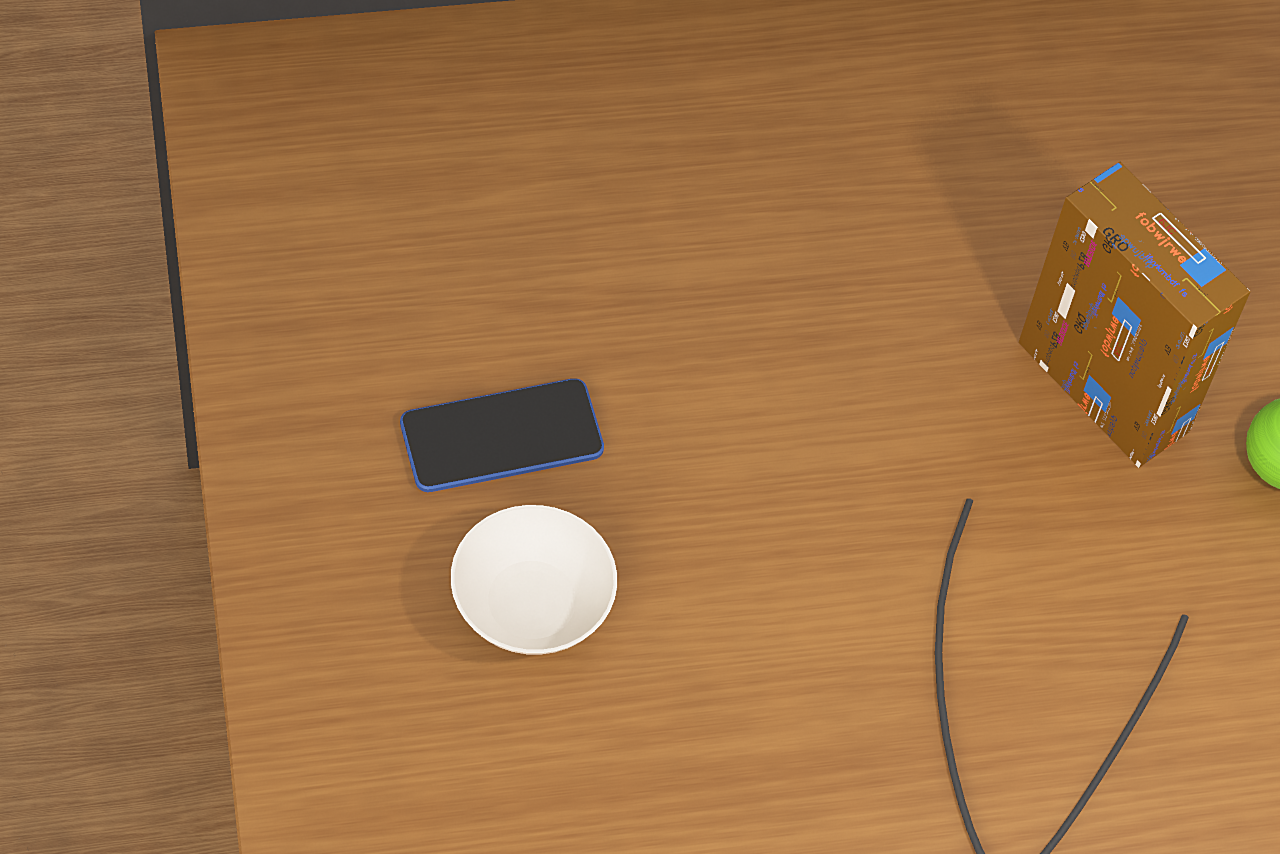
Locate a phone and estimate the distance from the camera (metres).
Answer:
(501,435), 2.653 metres

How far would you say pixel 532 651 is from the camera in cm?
251.9

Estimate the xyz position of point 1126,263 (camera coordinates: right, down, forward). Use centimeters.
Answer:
(38.1, -12.8, 253.2)

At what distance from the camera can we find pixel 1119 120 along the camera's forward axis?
9.410 ft

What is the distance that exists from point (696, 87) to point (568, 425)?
37.1 centimetres

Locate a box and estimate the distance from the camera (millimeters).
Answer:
(1131, 314), 2567 millimeters

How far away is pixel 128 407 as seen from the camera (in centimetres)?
355.6

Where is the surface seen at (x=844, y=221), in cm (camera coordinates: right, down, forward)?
(17.7, -17.8, 279.3)

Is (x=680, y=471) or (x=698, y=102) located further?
(x=698, y=102)

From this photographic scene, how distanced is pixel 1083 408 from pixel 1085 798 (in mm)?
357

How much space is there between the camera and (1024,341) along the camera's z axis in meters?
2.733

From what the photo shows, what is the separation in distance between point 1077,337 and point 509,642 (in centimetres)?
53.3

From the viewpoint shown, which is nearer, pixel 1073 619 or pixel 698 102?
pixel 1073 619

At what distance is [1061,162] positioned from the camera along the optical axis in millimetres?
2841

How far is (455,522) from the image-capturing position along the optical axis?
2.619 metres

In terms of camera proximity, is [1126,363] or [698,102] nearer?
[1126,363]

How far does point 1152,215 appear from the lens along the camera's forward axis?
2.549m

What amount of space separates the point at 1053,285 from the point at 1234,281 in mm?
174

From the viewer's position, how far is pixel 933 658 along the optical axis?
8.490 feet
